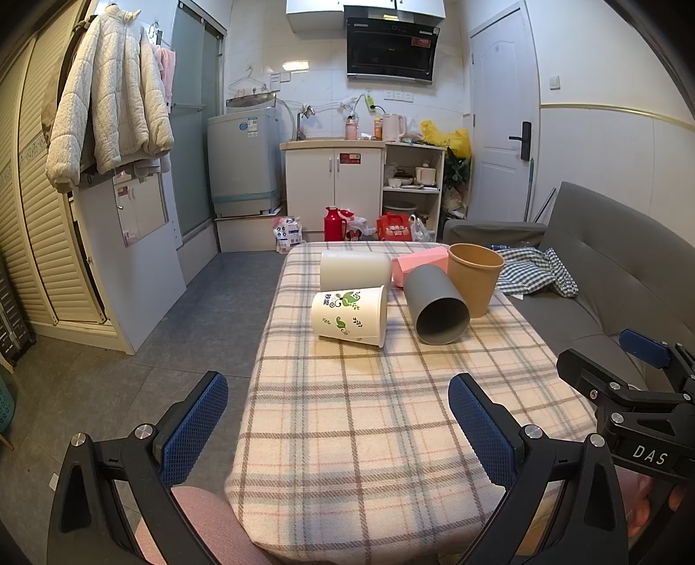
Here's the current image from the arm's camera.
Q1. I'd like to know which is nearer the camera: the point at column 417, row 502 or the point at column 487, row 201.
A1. the point at column 417, row 502

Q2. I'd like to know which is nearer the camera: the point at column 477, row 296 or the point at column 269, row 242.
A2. the point at column 477, row 296

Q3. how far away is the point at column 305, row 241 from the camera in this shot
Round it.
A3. approx. 2.1 m

